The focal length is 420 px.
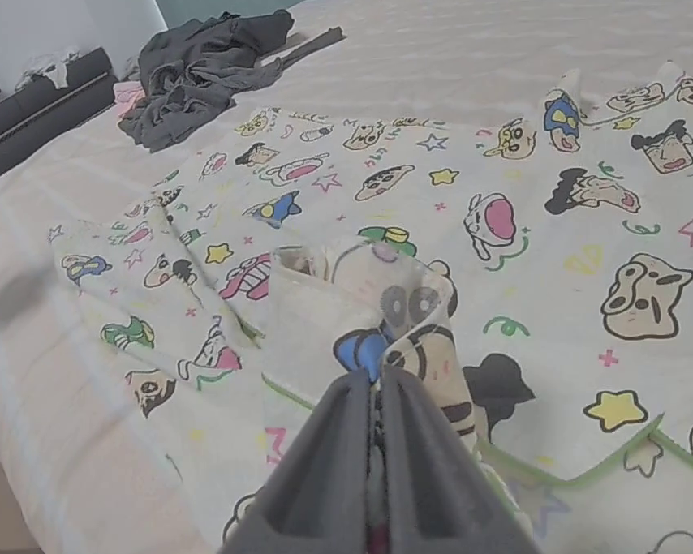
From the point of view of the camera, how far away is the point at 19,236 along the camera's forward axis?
51.9 cm

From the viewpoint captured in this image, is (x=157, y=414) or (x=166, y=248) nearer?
(x=157, y=414)

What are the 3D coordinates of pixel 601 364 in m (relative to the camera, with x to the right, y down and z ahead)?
(0.109, 0.043, 0.170)

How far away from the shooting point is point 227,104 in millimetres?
639

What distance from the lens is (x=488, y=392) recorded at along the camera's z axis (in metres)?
0.182

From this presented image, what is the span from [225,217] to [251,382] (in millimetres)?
193

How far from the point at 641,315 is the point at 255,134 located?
463 mm

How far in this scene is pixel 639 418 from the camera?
0.147 meters

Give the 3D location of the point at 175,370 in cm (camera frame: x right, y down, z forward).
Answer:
(-9.8, 5.7, 24.2)

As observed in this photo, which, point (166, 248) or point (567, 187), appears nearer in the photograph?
point (567, 187)

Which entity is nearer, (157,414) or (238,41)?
(157,414)

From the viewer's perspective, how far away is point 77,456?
0.774 feet

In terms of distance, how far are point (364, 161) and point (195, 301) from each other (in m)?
0.196

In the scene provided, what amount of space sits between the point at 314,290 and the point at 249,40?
34.31 inches

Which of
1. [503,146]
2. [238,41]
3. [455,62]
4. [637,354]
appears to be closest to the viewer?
[637,354]

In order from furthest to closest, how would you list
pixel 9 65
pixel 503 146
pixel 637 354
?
pixel 9 65 → pixel 503 146 → pixel 637 354

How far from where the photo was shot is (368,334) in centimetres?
10.1

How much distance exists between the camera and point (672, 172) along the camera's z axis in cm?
21.5

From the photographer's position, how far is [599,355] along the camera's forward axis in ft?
0.567

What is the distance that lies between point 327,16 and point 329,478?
1199 mm

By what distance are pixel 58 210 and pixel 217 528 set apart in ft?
1.796

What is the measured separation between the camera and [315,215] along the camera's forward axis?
0.336 meters

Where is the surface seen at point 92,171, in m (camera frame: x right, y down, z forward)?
(-0.423, -0.153, 0.624)
